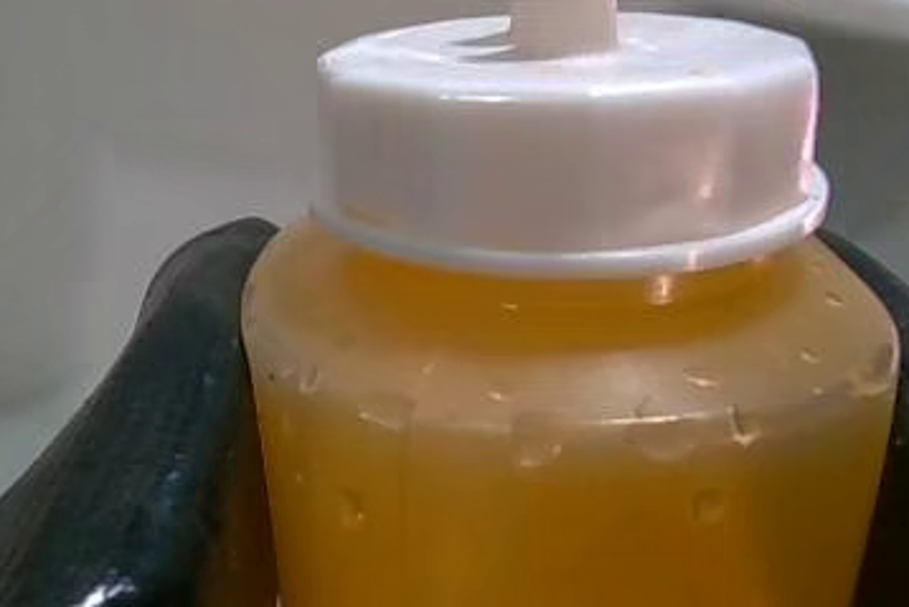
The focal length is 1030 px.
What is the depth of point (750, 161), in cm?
6.1
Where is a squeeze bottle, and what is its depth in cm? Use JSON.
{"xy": [577, 382], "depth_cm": 5.8}
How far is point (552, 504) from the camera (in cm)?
5.7
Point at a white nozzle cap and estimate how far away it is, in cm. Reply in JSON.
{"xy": [567, 138], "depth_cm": 5.7}
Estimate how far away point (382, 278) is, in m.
0.064
